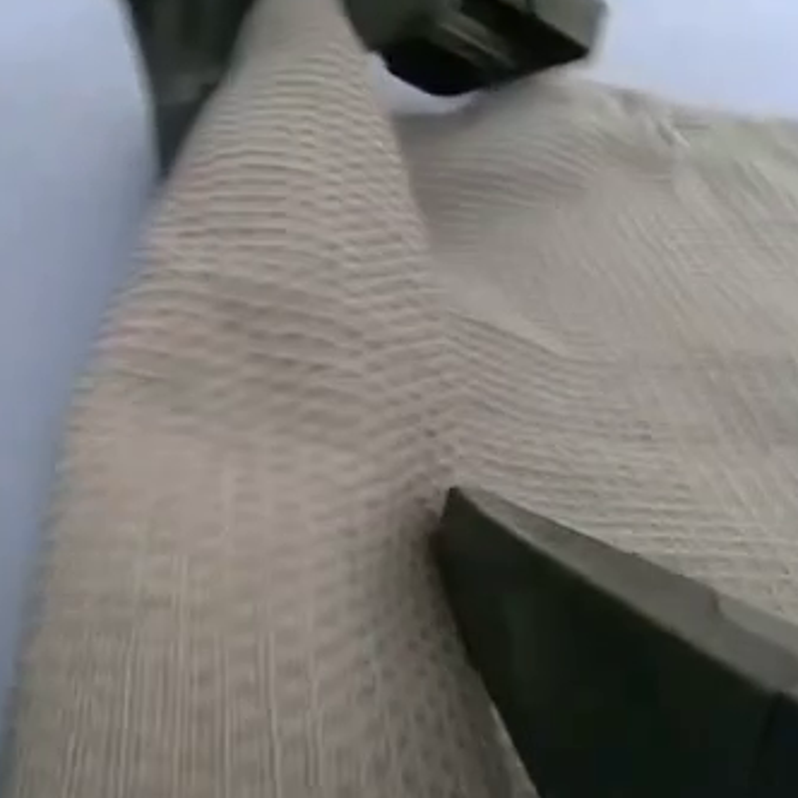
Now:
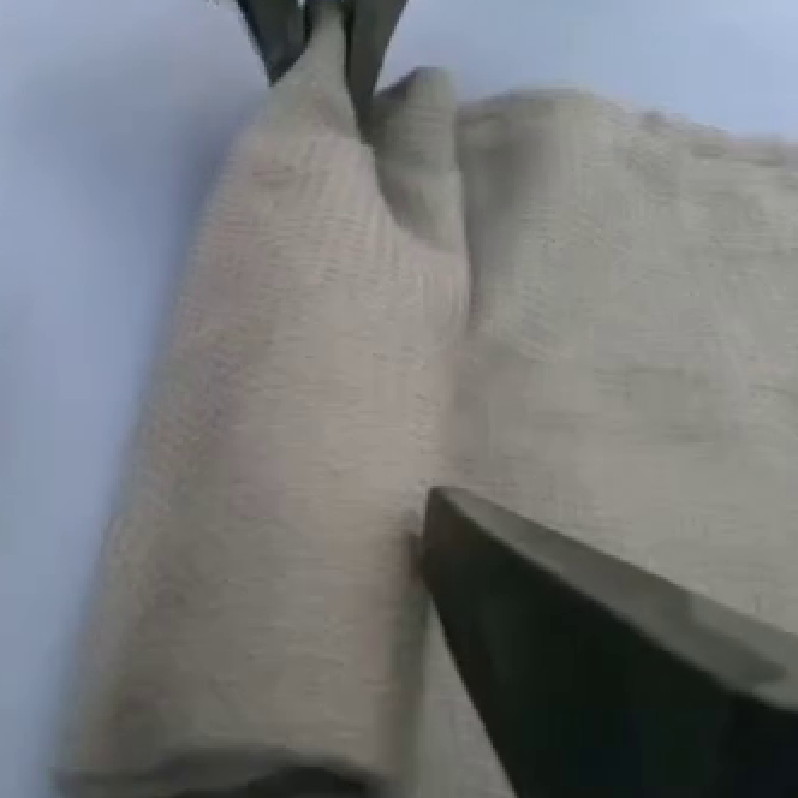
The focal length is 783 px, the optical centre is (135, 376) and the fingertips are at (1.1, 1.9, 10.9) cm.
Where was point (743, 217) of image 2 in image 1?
[763, 192]
